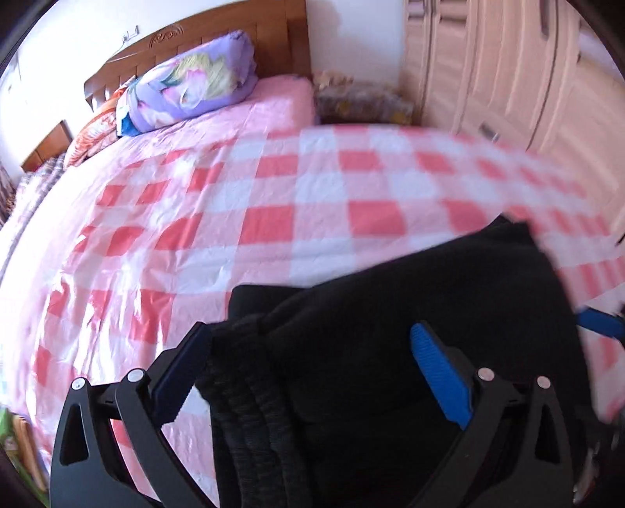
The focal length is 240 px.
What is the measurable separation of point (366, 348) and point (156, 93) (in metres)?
1.166

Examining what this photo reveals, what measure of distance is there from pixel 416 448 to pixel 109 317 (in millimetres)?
308

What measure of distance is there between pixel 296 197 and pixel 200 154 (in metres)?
0.233

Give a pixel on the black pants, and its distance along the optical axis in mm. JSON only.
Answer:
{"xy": [410, 312], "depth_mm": 118}

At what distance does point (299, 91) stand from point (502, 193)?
0.974 meters

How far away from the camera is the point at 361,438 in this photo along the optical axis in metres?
0.092

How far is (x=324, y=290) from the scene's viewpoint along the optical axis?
0.126 metres

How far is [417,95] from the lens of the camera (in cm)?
107.4

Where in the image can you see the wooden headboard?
(279, 39)

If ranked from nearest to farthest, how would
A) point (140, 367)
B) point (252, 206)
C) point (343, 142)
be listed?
point (140, 367) < point (252, 206) < point (343, 142)

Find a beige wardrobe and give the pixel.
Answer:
(508, 70)

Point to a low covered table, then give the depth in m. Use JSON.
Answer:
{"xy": [363, 102], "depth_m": 1.072}

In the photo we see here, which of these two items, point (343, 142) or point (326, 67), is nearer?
point (343, 142)

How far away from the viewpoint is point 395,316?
0.116 meters

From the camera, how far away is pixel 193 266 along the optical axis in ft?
0.749

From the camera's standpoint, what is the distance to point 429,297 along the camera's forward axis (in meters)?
0.123

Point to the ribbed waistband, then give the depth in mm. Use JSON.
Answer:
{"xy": [249, 410], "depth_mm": 101}

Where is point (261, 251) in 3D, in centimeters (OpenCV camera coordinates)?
(-4.8, -0.5, 22.9)

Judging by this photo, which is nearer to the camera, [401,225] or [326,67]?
[401,225]

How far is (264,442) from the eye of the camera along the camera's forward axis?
0.095 m

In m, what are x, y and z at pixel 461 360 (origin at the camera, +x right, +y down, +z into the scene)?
(0.057, 0.039, 0.072)

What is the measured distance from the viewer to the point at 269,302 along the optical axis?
147 mm

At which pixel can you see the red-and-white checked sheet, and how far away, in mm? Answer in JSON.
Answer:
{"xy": [274, 219], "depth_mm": 254}
